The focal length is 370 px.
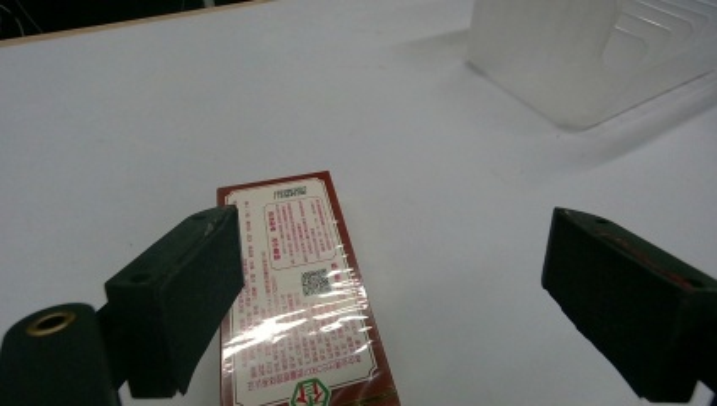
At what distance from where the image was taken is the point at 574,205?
317mm

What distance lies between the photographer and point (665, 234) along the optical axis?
0.969ft

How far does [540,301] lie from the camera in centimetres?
25.4

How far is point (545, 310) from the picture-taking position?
0.25m

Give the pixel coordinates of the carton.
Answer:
(296, 296)
